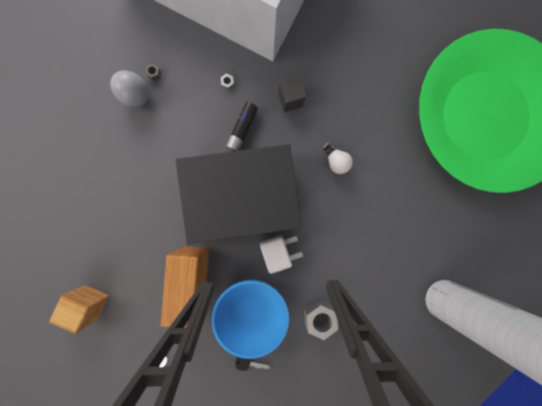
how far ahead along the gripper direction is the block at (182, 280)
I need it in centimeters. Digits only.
9.0

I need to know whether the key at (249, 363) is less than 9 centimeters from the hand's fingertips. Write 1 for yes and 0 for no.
0

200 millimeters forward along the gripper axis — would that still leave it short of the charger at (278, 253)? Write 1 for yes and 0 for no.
0

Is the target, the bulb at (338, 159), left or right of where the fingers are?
right

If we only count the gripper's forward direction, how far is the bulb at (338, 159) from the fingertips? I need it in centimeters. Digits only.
17.0

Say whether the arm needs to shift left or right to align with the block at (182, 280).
left

